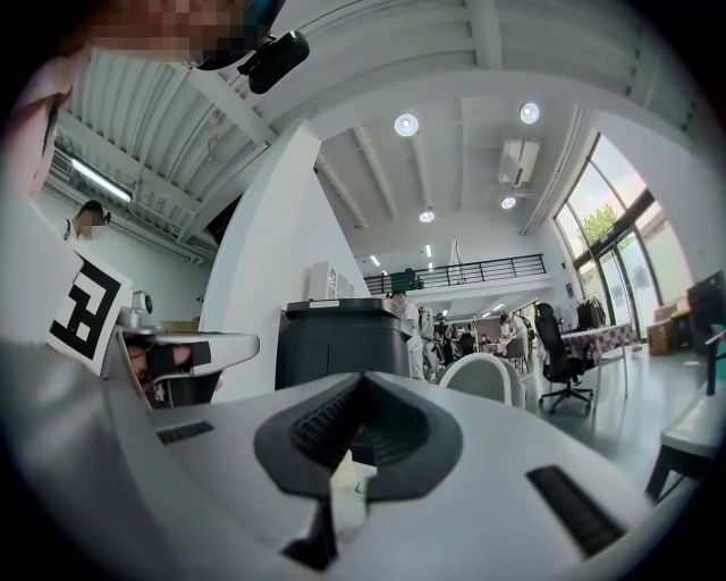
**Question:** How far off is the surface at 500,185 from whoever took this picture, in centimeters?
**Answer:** That's 376.0 centimeters.

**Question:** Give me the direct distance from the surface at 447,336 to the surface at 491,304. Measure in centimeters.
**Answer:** Straight line: 276.9 centimeters.

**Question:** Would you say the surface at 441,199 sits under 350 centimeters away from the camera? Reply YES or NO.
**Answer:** NO

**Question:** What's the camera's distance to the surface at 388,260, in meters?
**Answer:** The depth is 6.269 meters.

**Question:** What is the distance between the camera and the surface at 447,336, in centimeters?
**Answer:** Maybe 347.4 centimeters.

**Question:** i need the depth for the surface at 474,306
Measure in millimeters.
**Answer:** About 5074 millimeters from the camera.

